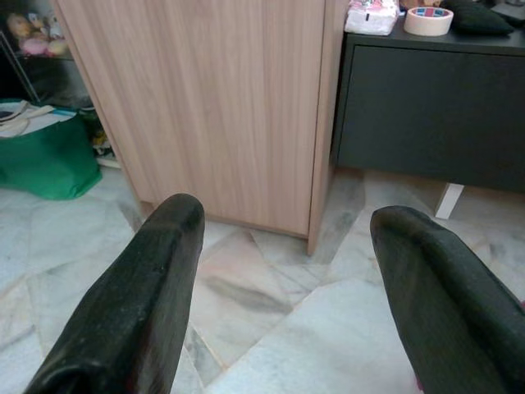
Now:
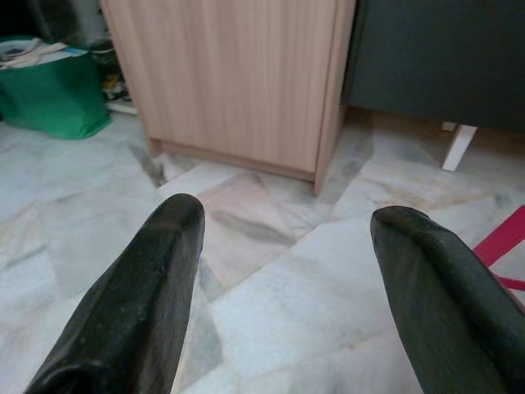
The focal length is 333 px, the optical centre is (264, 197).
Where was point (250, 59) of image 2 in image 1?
[237, 134]
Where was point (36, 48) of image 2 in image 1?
[24, 111]
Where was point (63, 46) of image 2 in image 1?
[51, 109]
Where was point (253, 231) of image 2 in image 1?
[248, 299]
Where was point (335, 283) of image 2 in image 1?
[333, 356]
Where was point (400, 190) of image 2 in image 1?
hidden
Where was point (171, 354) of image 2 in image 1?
on the gripper
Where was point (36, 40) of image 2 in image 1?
[24, 103]
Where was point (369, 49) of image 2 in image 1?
[356, 115]
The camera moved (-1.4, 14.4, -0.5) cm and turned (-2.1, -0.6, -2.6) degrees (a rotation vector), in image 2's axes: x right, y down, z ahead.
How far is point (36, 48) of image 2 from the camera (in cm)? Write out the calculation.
Match in image 1: (24, 111)
Lens distortion: small
With the camera's turn undone = (24, 111) rotated by (2.1, 0.6, 2.6) degrees = (31, 88)
Parallax in y = 88 - 48 = 40 px
Pixels from centre = 88 - 197 = -109 px
Depth = (focal length · move down - pixels from centre · move ahead) / parallax = (333 · 14.4 - (-109) · (-0.5)) / 40 = (4795.2 - 54.5) / 40 = 4740.7 / 40 = 118.5 cm
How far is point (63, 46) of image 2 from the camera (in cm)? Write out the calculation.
Match in image 1: (51, 109)
Lens distortion: small
With the camera's turn undone = (51, 109) rotated by (2.1, 0.6, 2.6) degrees = (58, 87)
Parallax in y = 87 - 46 = 41 px
Pixels from centre = 87 - 197 = -110 px
Depth = (focal length · move down - pixels from centre · move ahead) / parallax = (333 · 14.4 - (-110) · (-0.5)) / 41 = (4795.2 - 55) / 41 = 4740.2 / 41 = 115.6 cm
